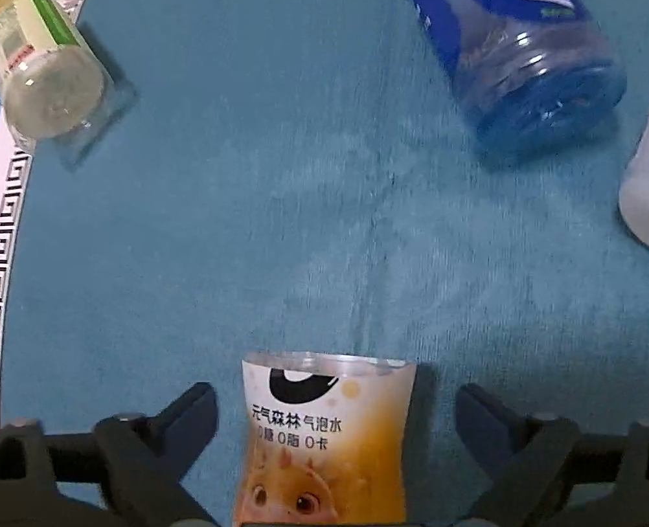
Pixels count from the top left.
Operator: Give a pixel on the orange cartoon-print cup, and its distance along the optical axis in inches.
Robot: <326, 443>, 5.2 inches
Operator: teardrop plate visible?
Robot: no
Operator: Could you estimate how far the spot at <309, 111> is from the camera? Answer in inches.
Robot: Estimated at 8.5 inches.
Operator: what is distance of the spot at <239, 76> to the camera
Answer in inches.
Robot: About 9.1 inches.
